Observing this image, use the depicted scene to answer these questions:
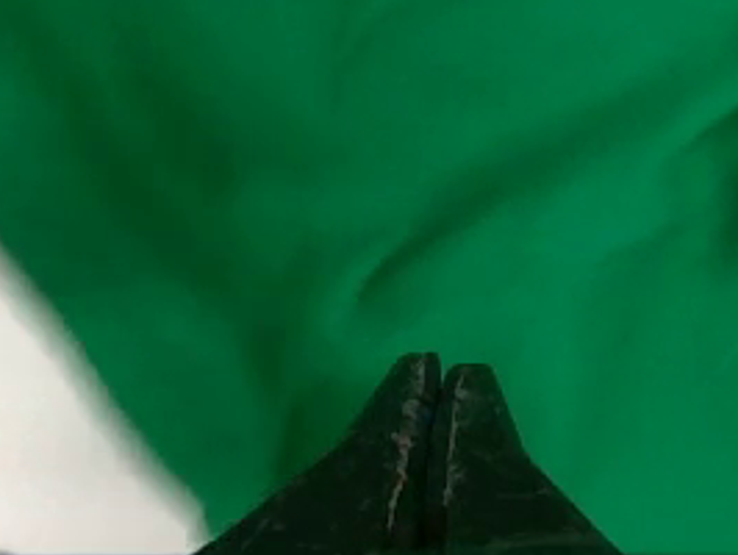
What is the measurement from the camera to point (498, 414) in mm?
119

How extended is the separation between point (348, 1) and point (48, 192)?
65 mm

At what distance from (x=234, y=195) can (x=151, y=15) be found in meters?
0.04

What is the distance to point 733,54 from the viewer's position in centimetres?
19.2

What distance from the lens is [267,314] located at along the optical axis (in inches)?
8.64

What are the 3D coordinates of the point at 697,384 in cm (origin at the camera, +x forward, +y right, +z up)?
(22.9, 7.1, -2.3)

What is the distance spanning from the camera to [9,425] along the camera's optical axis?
240mm

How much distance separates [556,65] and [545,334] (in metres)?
0.06

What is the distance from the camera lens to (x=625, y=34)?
191 millimetres

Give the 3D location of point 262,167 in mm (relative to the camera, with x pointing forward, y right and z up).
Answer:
(206, -19, 20)

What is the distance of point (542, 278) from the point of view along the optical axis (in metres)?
0.21

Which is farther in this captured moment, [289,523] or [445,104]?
[445,104]

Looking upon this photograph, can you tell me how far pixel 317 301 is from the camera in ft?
0.72

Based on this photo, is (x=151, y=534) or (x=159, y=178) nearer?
(x=159, y=178)

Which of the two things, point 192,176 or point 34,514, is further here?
point 34,514

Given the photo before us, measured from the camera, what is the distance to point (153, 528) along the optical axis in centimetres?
25.4

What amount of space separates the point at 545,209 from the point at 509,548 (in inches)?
5.11
